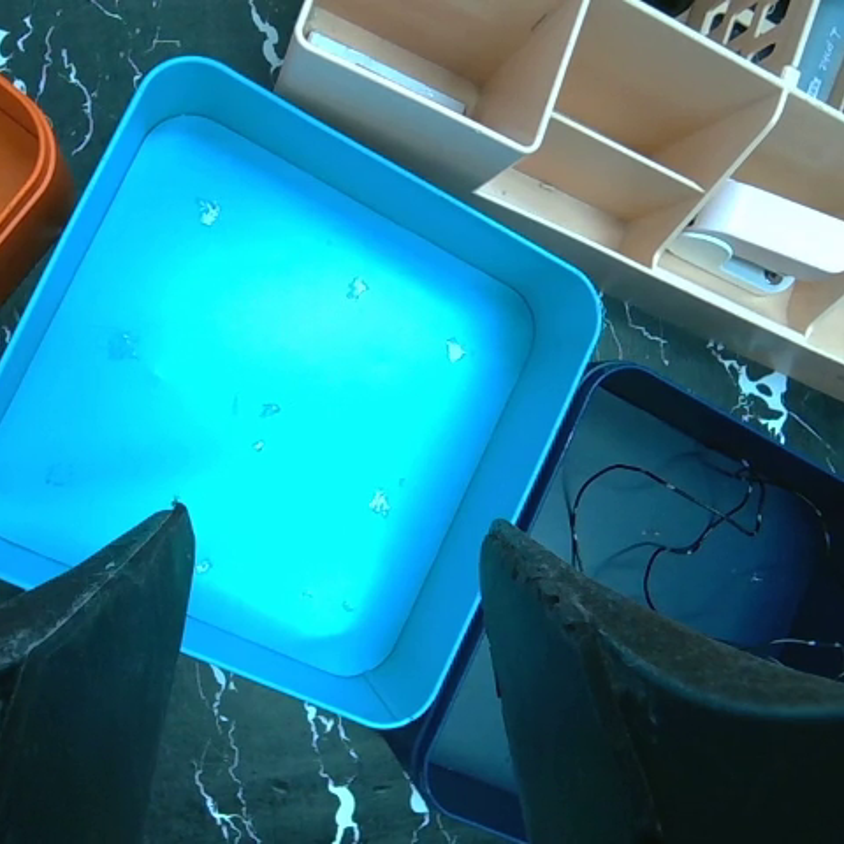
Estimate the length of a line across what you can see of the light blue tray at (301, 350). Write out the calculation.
Physical size ≈ 17.3 cm
Edges: (197, 569), (396, 169)
Size in pixels = sqrt((396 - 197)^2 + (569 - 169)^2) = 447 px
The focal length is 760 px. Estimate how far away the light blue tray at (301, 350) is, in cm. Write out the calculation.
Distance = focal length * physical size / size in pixels = 760 * 17.3 / 447 = 29.4 cm
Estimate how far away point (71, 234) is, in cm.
24.3
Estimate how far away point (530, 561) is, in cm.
11.3
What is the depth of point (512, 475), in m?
0.294
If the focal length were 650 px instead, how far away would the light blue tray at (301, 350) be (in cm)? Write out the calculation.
Distance = focal length * physical size / size in pixels = 650 * 17.3 / 447 = 25.2 cm
